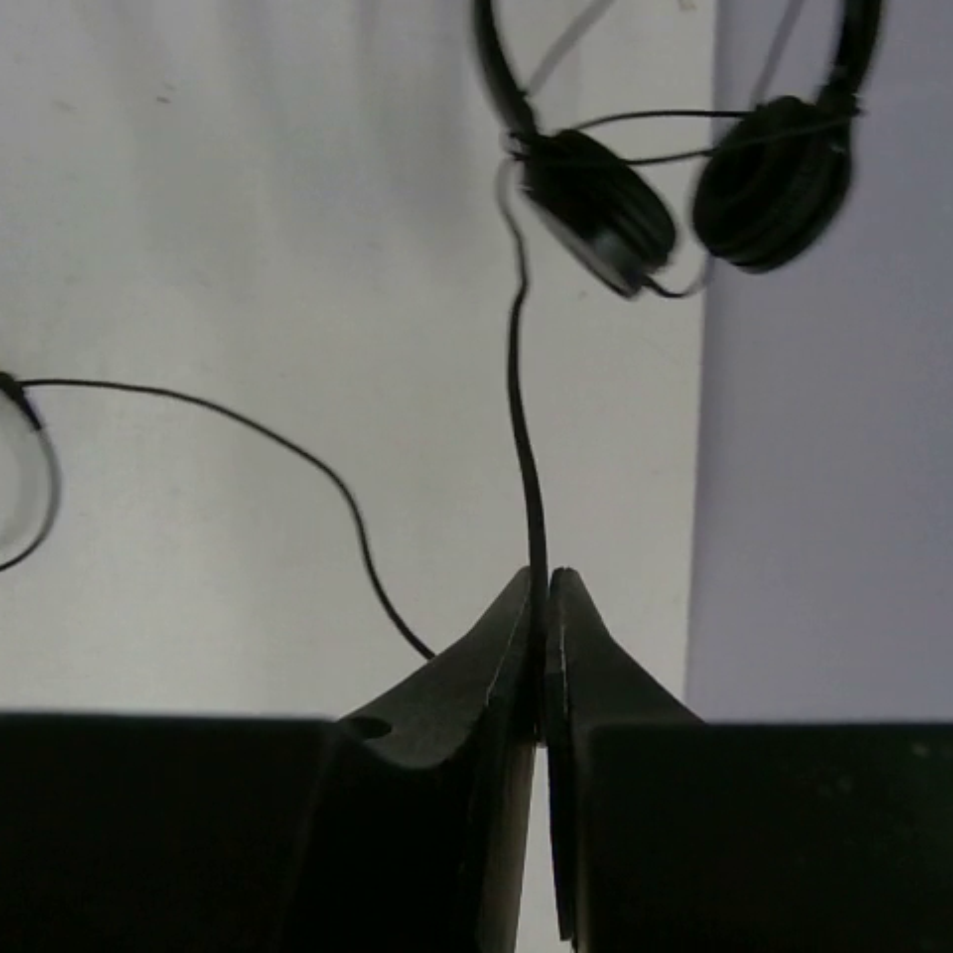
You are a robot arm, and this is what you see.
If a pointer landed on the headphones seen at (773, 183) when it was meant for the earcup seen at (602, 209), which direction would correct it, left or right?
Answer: left
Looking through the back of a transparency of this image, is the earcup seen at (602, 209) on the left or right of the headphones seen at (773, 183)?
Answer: right
